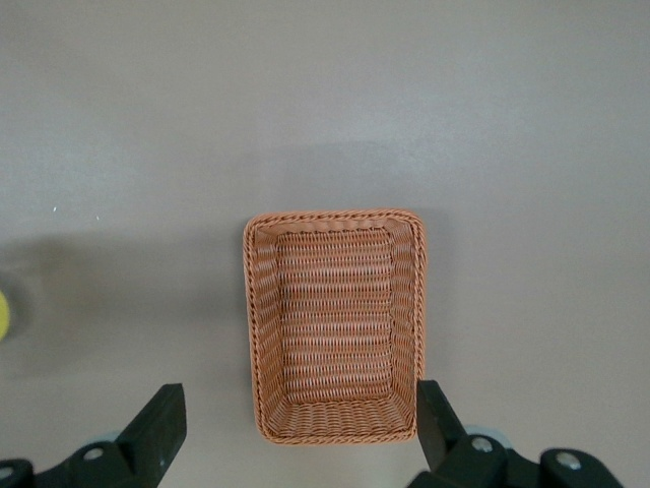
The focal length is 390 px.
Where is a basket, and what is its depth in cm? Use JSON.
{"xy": [335, 279], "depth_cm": 58.7}
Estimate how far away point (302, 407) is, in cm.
61.4
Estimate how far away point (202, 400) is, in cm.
62.1
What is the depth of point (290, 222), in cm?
53.7
